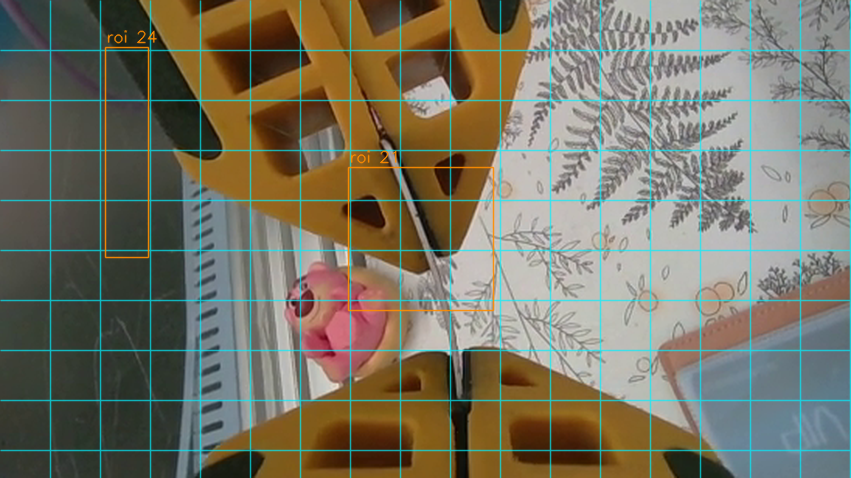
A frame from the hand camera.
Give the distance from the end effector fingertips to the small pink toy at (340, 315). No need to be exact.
0.22m

